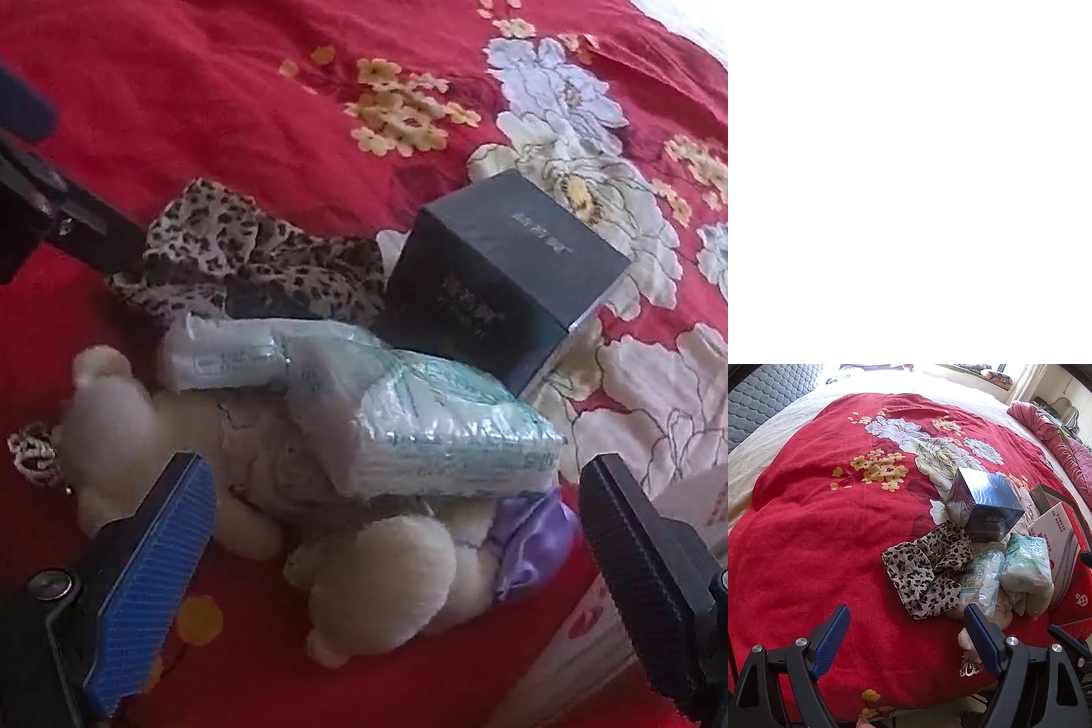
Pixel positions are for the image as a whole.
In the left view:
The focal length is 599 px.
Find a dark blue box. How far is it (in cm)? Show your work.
Location: (493, 279)
Endpoints: (411, 225), (561, 344)
Span in the image = √((561 - 411)² + (344 - 225)²) = 191 px
Actual span ≈ 7.3 cm
Distance = focal length · actual span / span in the image = 599 · 7.3 / 191 = 22.9 cm
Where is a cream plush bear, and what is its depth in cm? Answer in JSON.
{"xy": [124, 425], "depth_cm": 16.4}
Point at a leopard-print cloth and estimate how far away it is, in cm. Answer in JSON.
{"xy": [241, 250], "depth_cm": 24.7}
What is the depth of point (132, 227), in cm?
16.1
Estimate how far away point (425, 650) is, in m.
0.183
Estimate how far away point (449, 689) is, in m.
0.177
